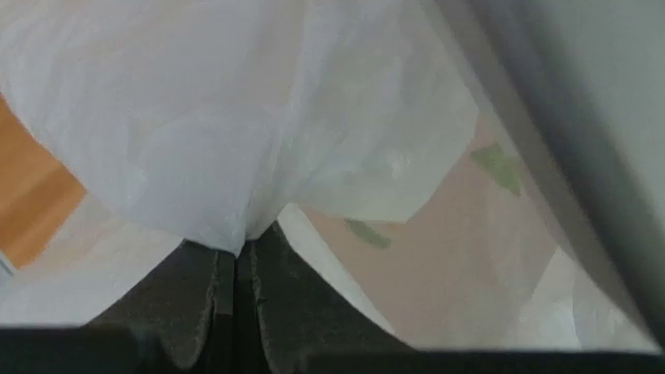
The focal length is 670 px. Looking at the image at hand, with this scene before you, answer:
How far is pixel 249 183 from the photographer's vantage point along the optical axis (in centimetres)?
12.2

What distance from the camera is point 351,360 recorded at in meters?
0.03

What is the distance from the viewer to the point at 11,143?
0.47m

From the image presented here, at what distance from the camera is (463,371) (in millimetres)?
35

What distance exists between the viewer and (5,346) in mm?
33

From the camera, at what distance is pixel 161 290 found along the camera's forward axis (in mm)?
89

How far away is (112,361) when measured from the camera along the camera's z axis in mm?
33

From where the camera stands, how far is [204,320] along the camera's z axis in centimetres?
7.8

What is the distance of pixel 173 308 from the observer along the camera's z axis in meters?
0.08
